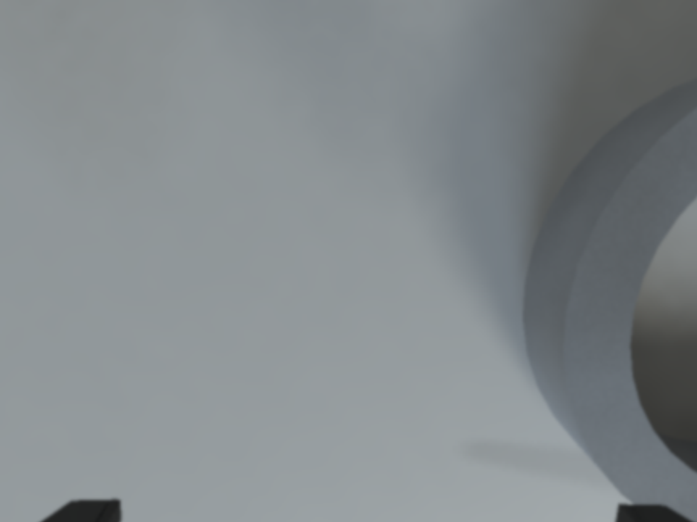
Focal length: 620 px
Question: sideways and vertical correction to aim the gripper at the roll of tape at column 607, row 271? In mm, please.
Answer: 46 right / 39 up

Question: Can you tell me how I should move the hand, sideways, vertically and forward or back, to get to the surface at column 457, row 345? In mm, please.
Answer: 23 right / 16 up / 42 forward

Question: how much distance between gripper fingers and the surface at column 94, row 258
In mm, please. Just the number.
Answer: 81

